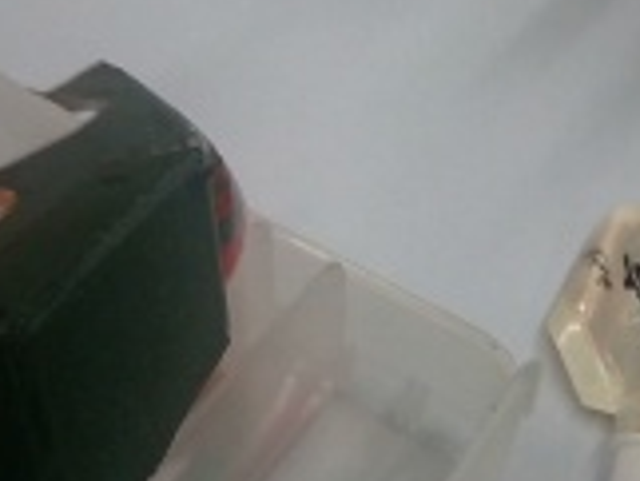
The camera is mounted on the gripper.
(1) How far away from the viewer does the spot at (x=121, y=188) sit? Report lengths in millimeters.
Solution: 94mm
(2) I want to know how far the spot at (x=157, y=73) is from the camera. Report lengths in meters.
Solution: 0.360m
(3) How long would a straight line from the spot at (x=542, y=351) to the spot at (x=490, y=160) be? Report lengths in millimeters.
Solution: 83mm
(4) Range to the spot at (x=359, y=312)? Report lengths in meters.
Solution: 0.234m
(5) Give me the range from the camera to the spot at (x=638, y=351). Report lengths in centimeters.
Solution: 25.5cm
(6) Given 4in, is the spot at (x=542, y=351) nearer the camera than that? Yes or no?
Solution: no
